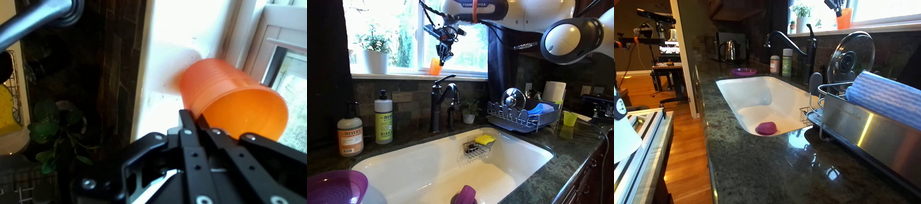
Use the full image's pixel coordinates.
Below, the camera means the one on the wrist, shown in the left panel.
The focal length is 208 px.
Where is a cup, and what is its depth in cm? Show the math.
Pixel: (209, 74)
Opposite edges: (180, 73), (284, 131)
Size in the image = √((284 - 180)² + (131 - 73)²) = 119 px
Actual size ≈ 10.7 cm
Depth = focal length · actual size / size in the image = 208 · 10.7 / 119 = 18.7 cm
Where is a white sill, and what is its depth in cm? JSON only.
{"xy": [164, 105], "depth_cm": 23.1}
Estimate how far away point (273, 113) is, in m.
0.172
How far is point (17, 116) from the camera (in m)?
0.490
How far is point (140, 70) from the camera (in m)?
0.210
